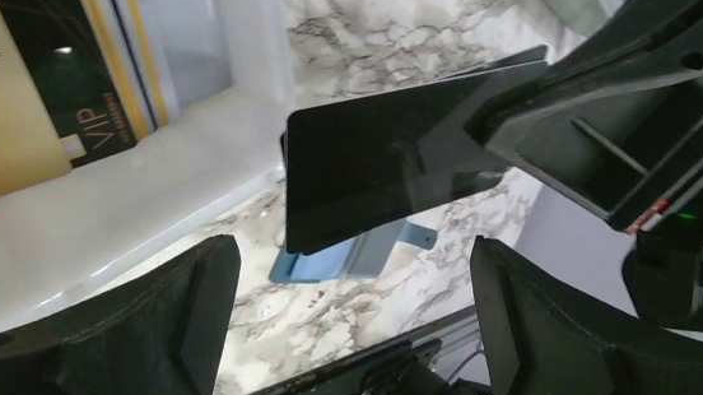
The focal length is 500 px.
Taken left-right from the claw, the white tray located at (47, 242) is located 11.9 centimeters left.
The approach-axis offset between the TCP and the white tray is 2.3 centimeters.
